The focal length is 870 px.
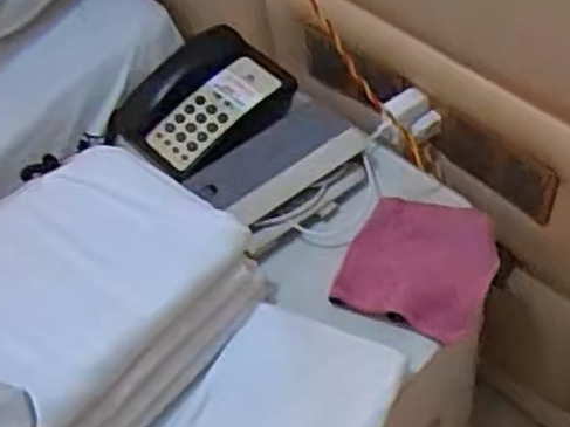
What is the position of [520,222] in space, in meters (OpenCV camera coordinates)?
(0.314, 0.012, 1.135)

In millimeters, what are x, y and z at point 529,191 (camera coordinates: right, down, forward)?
(314, -29, 1095)

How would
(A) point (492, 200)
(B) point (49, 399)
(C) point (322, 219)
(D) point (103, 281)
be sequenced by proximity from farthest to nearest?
(A) point (492, 200), (C) point (322, 219), (D) point (103, 281), (B) point (49, 399)

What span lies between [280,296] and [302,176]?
5.98 inches

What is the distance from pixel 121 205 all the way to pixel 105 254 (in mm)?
68

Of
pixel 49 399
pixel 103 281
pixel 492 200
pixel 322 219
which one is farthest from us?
pixel 492 200

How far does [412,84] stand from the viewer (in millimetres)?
1103

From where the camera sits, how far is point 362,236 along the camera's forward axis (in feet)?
3.377

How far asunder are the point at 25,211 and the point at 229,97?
0.296m

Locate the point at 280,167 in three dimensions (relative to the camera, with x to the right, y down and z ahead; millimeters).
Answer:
(-5, -54, 1059)

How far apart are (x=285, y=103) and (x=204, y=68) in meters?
0.113

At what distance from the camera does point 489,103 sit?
104.5 cm

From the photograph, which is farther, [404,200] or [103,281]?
[404,200]

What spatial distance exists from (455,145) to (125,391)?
535mm

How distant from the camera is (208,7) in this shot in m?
1.398

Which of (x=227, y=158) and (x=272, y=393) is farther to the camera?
(x=227, y=158)

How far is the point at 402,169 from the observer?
1.097 metres

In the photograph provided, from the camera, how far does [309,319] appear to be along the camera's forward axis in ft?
3.126

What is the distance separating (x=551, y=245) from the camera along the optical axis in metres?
1.126

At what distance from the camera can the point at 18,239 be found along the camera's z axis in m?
0.958

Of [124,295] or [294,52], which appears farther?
[294,52]

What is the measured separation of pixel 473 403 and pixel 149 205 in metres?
0.676

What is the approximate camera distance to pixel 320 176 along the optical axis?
41.82 inches
